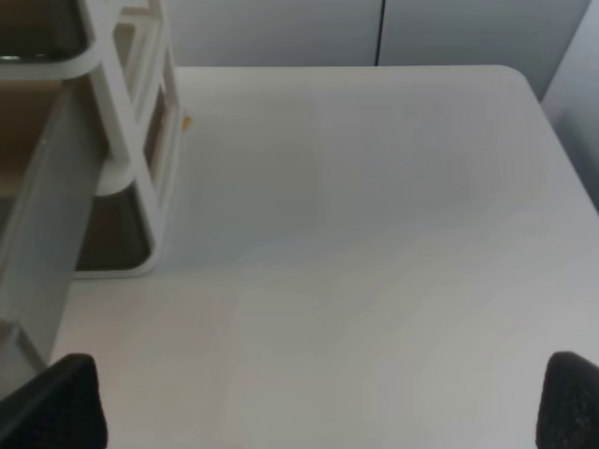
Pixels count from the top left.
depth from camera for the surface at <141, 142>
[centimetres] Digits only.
36.5
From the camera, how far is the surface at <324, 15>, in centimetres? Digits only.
67.7
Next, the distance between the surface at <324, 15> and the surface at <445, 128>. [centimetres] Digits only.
23.8
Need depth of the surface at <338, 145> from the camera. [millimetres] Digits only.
514
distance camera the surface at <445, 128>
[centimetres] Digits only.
53.4
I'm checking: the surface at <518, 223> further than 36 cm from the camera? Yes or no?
Yes
